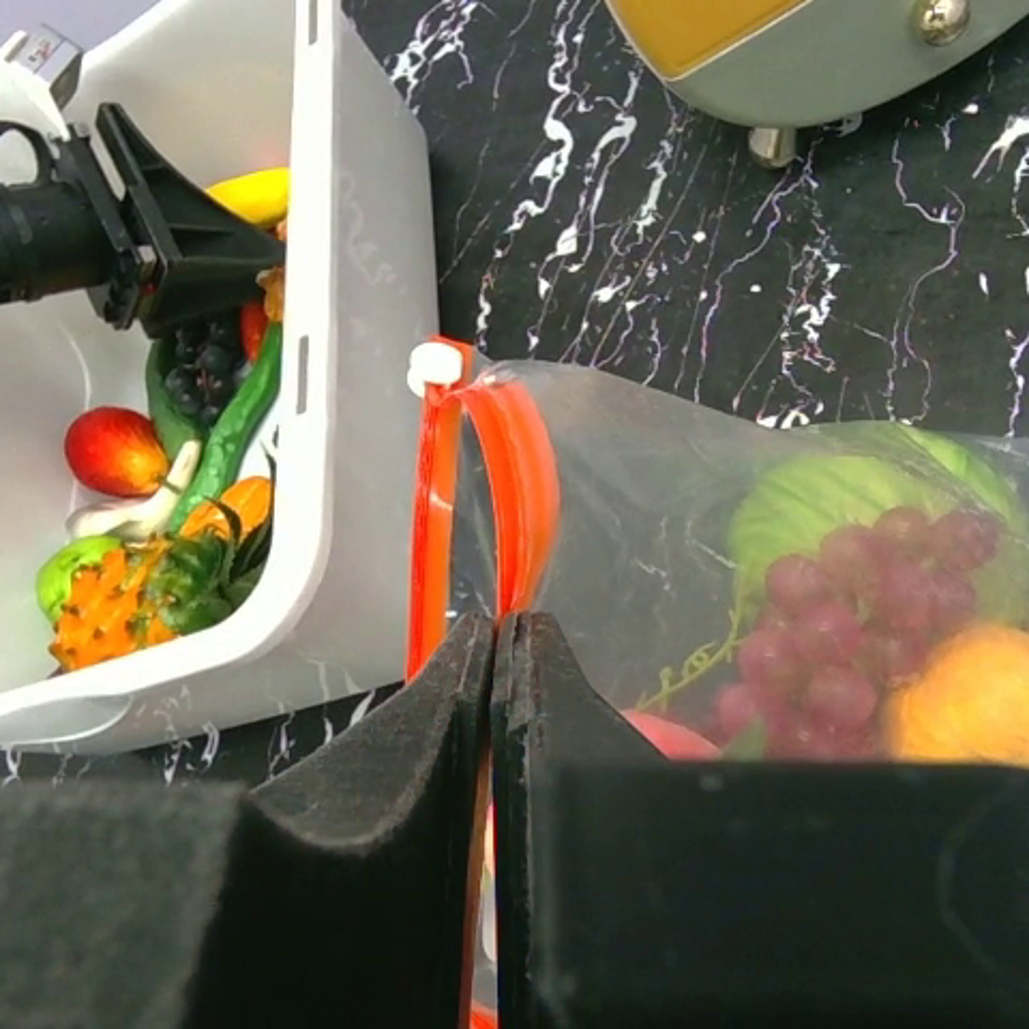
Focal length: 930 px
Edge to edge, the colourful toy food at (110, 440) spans 6.0 centimeters.
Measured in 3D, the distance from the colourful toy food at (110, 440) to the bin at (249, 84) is 23.6 centimeters.
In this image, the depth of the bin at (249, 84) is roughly 57.1 centimeters.
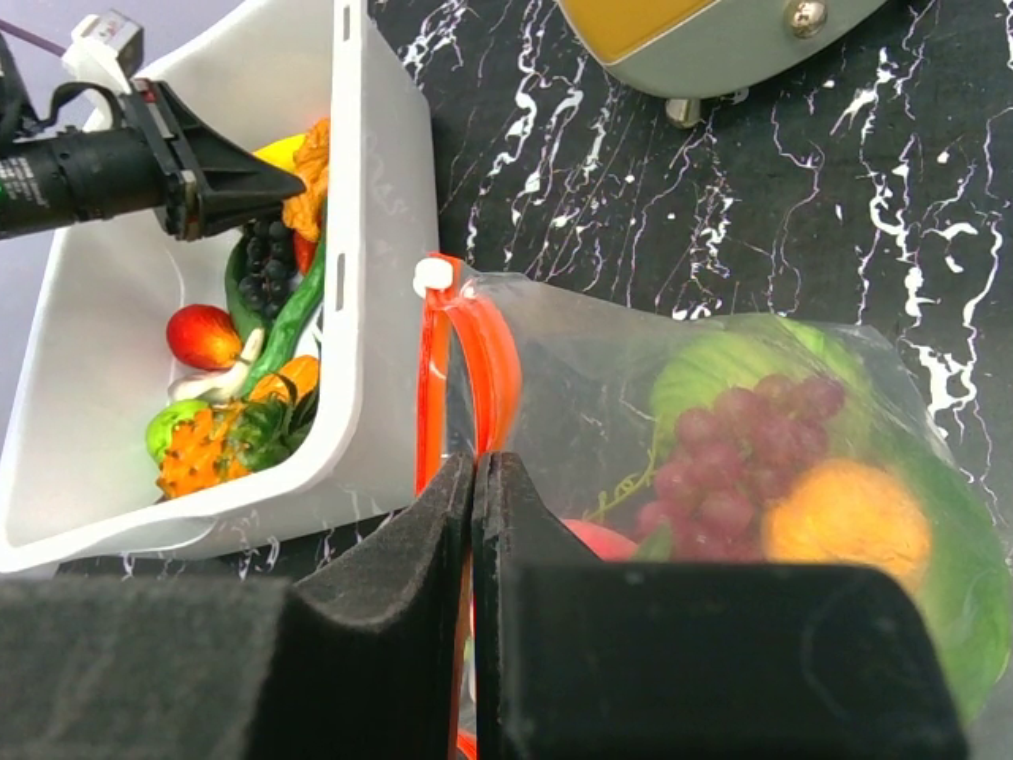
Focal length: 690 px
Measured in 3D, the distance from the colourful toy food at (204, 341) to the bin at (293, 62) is 24.5 centimeters.
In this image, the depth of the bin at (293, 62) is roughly 57.2 centimeters.
